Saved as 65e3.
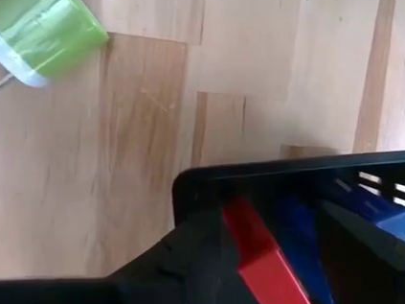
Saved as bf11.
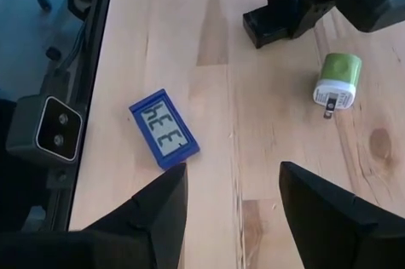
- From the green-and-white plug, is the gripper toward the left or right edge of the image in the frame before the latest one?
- Right
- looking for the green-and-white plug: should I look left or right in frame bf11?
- Right
